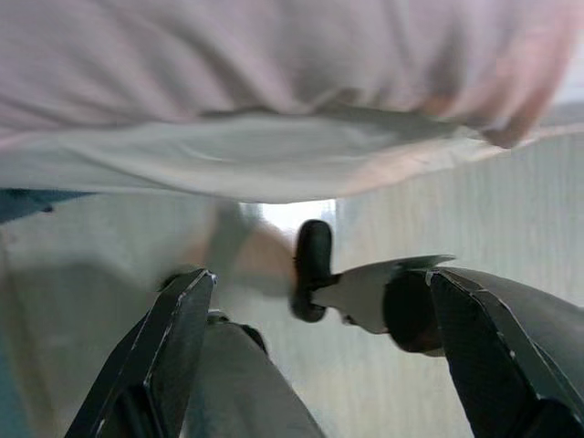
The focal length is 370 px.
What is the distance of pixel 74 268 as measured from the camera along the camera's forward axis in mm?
579

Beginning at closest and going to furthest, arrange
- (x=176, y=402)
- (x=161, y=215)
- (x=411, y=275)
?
(x=176, y=402) < (x=411, y=275) < (x=161, y=215)

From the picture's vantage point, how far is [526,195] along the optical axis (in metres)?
0.90

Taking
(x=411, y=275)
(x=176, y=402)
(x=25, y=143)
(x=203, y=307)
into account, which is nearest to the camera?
(x=176, y=402)

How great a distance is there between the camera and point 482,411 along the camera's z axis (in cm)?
8.7

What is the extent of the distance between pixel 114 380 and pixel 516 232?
1.02m

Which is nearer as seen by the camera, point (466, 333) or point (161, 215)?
point (466, 333)

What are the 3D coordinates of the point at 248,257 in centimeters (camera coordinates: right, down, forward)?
(-8.3, 7.3, 67.8)

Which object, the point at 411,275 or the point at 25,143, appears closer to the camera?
the point at 25,143

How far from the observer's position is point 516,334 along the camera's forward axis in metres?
0.07

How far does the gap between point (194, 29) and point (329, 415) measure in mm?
828

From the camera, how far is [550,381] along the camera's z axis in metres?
0.07

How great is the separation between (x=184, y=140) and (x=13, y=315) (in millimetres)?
531

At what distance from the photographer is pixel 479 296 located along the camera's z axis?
88 mm

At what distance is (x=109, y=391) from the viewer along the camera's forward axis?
65 millimetres

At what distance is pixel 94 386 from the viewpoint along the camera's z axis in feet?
0.22

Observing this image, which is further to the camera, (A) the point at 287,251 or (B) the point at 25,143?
(A) the point at 287,251

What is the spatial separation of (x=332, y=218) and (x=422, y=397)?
1.597 ft

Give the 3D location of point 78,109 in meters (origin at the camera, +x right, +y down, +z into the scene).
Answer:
(-0.090, -0.045, 0.153)

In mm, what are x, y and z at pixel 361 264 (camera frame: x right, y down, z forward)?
(140, 96, 768)

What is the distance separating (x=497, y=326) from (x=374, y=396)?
83.3 centimetres

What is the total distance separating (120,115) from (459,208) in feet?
2.64

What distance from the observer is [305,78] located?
145mm
